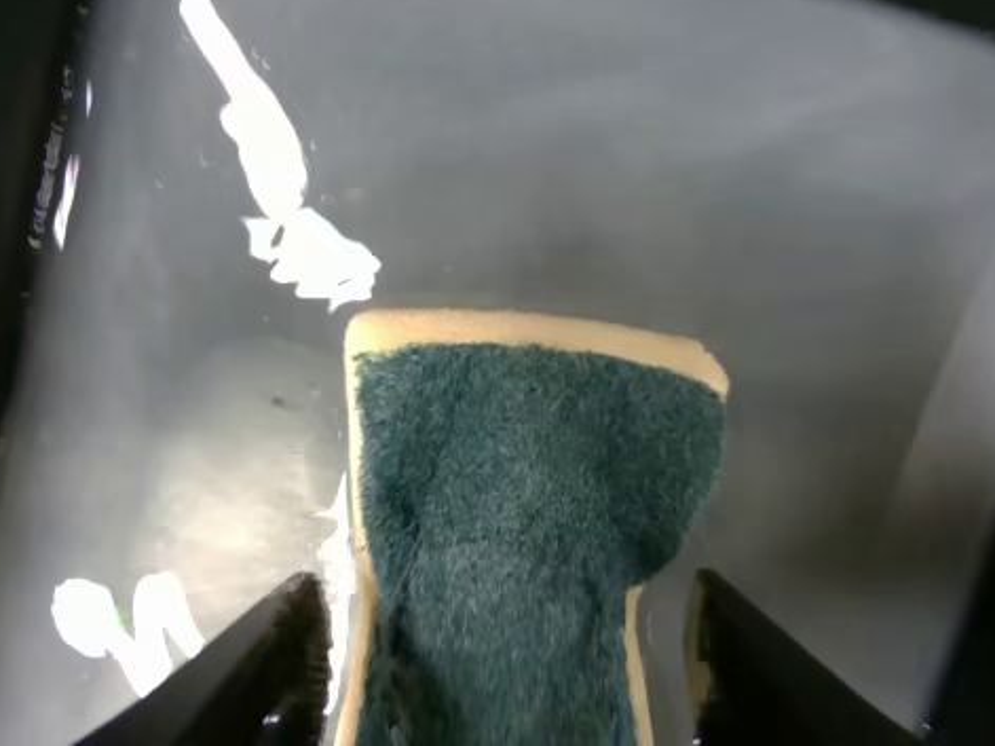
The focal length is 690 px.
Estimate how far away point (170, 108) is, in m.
0.11
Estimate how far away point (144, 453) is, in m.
0.12
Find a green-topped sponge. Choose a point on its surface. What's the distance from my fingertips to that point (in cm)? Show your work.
Where the fingertips would meet: pixel (501, 610), depth ≈ 9.5 cm
Green-topped sponge: pixel (529, 512), depth ≈ 8.5 cm
Ahead = object depth − fingertip depth = 8.5 − 9.5 = -1.0 cm
Right of the fingertips ≈ 0.3 cm
Down from the fingertips ≈ -1.6 cm
Distance = √(ahead² + right² + down²) = √((-1.0)² + 0.3² + (-1.6)²) = 1.9 cm
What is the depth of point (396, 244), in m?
0.11
